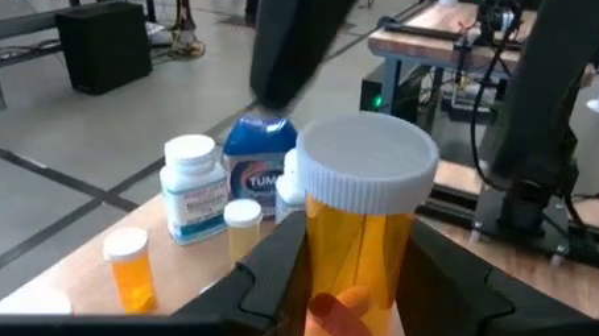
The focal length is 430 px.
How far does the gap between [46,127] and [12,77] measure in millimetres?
1116

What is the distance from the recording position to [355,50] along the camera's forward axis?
4296 mm

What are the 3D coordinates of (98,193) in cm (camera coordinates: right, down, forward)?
(-98.2, 12.2, 213.3)

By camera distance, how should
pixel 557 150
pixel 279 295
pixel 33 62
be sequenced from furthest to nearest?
pixel 33 62 > pixel 557 150 > pixel 279 295

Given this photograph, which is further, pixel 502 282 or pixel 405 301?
pixel 405 301

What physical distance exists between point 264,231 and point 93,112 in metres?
2.932

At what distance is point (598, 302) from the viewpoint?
50.3cm

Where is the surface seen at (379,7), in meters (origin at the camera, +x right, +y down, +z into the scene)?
(1.067, -2.144, 5.592)

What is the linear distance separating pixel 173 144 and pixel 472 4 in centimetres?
226.7

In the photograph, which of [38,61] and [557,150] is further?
[38,61]

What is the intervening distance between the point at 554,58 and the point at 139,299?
0.296 metres

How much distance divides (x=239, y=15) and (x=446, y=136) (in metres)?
3.577

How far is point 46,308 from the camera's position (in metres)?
0.229

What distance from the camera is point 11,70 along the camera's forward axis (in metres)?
3.571

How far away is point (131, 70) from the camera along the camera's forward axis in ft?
11.095

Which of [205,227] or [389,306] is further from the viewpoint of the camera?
[205,227]

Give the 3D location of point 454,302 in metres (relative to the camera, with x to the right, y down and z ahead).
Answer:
(0.024, 0.021, 0.066)

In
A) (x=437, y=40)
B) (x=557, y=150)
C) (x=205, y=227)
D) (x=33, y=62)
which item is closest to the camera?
(x=205, y=227)

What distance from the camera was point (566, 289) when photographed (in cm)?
52.2

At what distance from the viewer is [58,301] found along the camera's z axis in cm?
23.2

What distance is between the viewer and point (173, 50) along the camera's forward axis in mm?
4017

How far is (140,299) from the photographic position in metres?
0.302

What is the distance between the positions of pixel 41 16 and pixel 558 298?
3.605m
